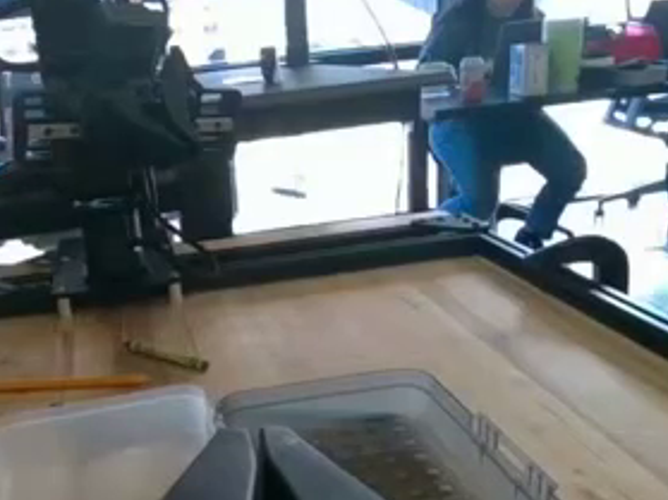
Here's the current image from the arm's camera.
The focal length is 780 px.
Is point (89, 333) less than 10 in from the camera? No
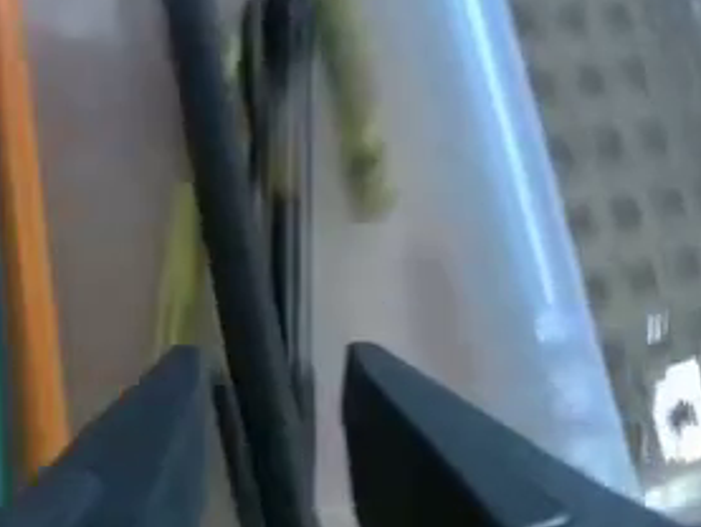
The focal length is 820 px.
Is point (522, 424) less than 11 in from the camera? Yes
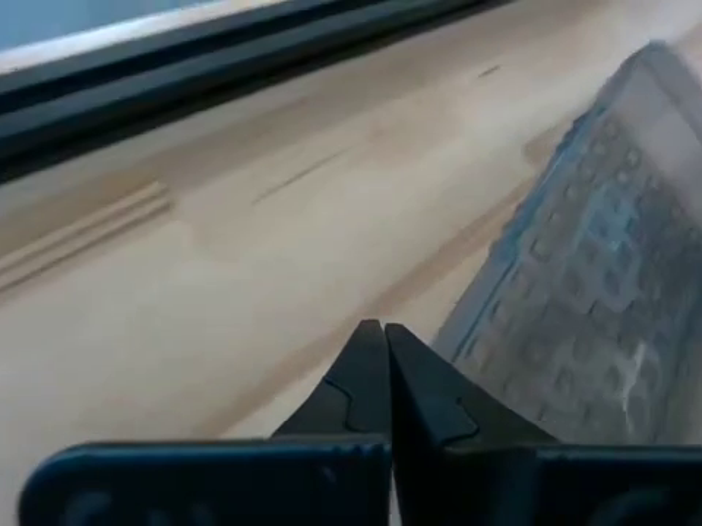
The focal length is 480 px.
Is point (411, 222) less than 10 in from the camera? Yes
